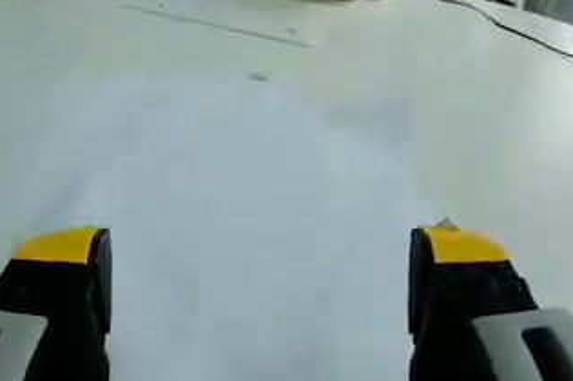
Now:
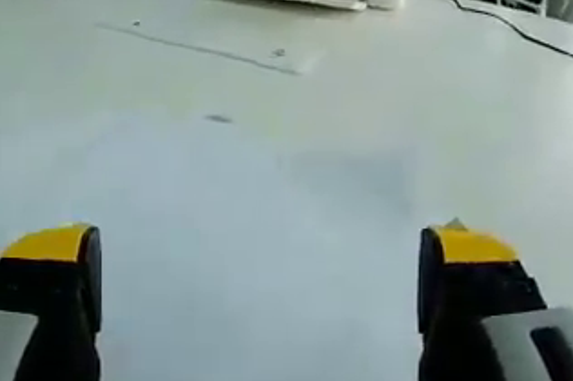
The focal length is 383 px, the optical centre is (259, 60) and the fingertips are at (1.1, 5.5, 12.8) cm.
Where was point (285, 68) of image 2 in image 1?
[298, 44]
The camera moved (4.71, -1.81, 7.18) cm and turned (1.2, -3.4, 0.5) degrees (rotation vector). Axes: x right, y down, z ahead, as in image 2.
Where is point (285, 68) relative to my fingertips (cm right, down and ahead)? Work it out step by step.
Same point in image 1: (298, 44)
Lens distortion: small
Without the rotation = (298, 44) rotated by (-1.2, 3.4, -0.5) degrees = (321, 51)
Shift in x = 321 - 285 = 36 px
Pixels from centre = 321 - 259 = 62 px
Depth = (focal length * move right - pixels from centre * move ahead) / shift = (383 * 4.71 - 62 * 7.18) / 36 = (1803.93 - 445.16) / 36 = 1358.77 / 36 = 37.7 cm
Right of the camera = (x - centre x) * depth / focal length = (285 - 259) * 37.7 / 383 = 2.6 cm
Down from the camera = (y - centre y) * depth / focal length = (68 - 60) * 37.7 / 383 = 0.8 cm
Offset = (right, down, depth) - fingertips = (2.6, 0.8, 37.7) - (1.1, 5.5, 12.8) = (1.5, -4.7, 24.9) cm
Would the fingertips close on that exact spot? no
